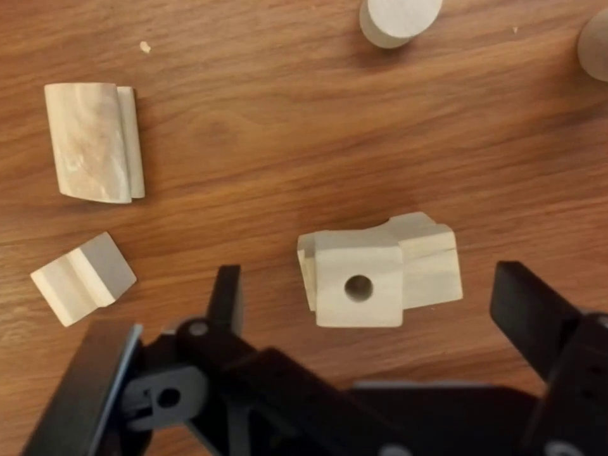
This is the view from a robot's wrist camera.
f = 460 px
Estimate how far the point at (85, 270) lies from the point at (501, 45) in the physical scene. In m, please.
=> 0.22 m
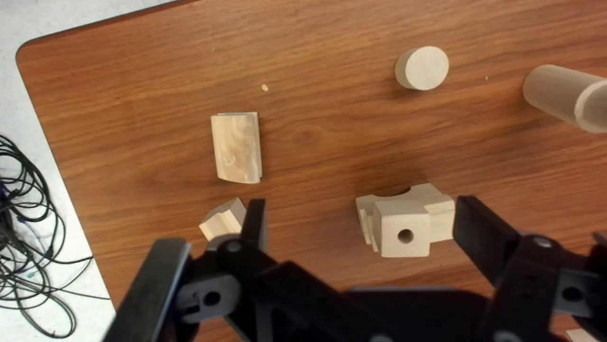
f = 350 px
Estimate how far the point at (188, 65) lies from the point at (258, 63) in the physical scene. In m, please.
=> 0.05 m
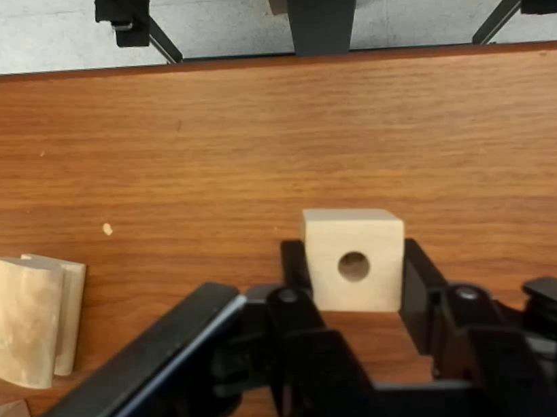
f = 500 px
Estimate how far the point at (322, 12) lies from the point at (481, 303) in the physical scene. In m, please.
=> 0.70 m
